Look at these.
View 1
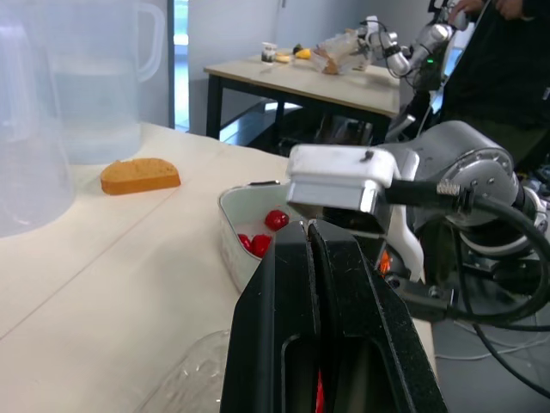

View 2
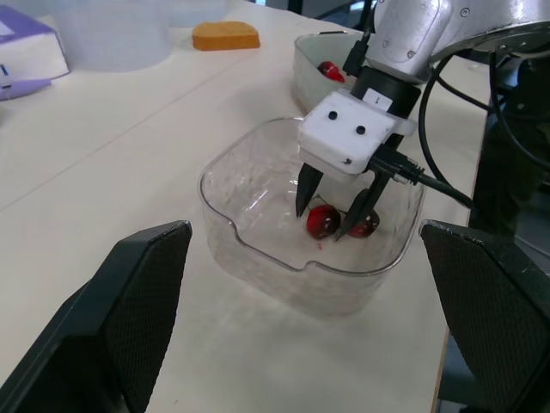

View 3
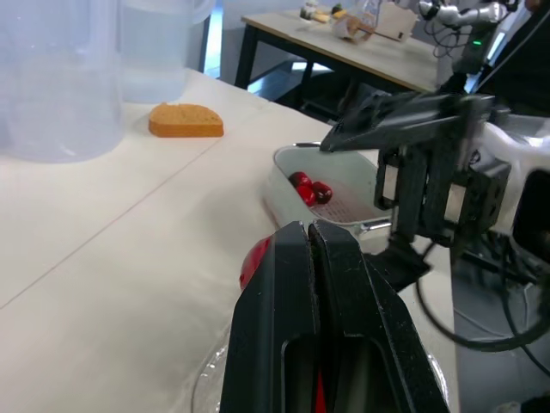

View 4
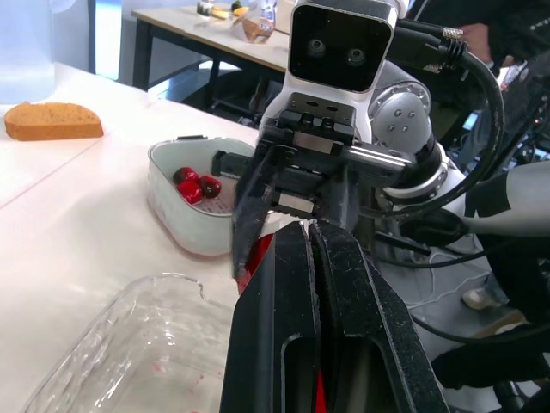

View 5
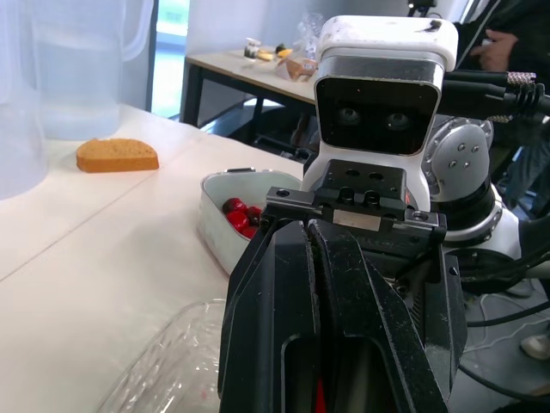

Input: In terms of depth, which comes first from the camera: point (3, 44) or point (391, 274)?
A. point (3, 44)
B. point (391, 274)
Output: B.
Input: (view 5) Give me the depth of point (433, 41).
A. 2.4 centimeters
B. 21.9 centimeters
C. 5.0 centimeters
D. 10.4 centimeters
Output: D.
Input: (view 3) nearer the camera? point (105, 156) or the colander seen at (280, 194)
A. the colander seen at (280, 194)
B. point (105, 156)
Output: A.
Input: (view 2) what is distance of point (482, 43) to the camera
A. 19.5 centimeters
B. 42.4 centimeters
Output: A.
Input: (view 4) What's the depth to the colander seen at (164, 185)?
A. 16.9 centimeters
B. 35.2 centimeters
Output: B.
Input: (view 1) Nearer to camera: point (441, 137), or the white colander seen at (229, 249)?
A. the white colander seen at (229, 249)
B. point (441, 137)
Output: B.
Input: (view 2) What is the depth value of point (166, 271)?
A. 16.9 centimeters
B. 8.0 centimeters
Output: B.
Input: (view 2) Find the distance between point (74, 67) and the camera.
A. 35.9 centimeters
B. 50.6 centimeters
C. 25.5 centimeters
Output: B.
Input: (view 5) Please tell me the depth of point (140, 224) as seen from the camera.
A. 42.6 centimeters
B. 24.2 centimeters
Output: A.
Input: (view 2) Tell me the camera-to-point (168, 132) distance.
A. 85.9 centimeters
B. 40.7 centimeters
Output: B.
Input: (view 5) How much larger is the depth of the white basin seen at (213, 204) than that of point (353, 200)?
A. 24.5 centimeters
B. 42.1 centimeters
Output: A.
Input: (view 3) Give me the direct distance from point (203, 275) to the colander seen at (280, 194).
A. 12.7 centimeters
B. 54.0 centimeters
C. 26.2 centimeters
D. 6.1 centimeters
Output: A.
